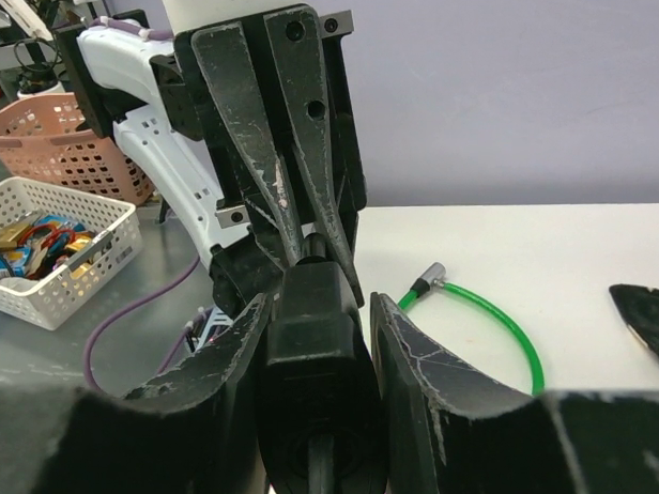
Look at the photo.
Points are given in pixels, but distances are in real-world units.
Between the point at column 379, row 76 and the point at column 78, row 273, the distance is 510 millimetres.
Between the point at column 414, row 282 and the point at column 192, row 411, the distance is 563 millimetres.
Between the point at column 575, row 220 and the point at column 26, row 346, the distance is 799 millimetres.
The distance between the lens and the point at column 379, row 76 is 678 millimetres.
